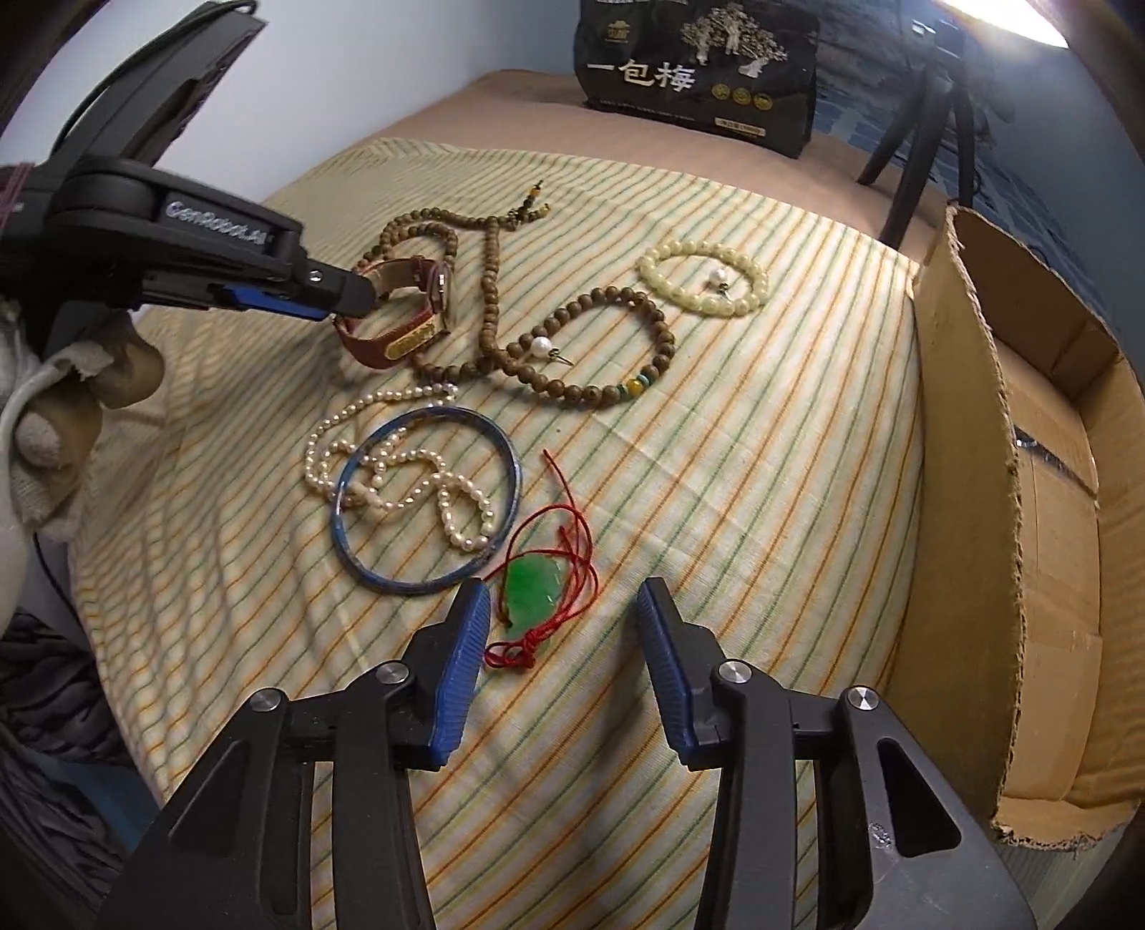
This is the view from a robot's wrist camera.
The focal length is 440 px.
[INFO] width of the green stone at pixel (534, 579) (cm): 1.6
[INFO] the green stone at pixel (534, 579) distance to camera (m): 0.127
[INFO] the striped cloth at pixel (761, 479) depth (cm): 13.4
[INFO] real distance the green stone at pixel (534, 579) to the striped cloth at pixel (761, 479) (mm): 79
